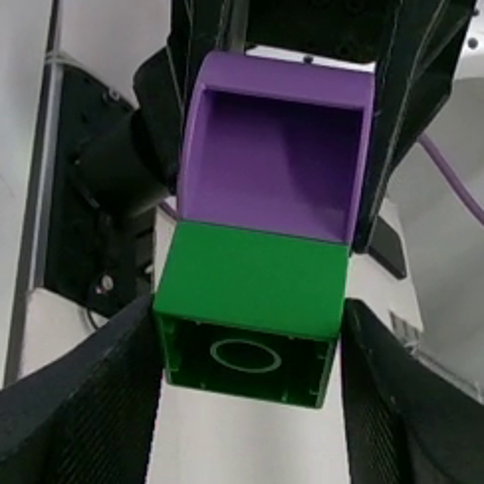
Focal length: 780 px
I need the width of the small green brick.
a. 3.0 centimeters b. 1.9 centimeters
a.
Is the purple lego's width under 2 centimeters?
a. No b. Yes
a.
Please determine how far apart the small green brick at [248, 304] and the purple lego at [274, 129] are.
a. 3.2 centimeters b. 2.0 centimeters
a.
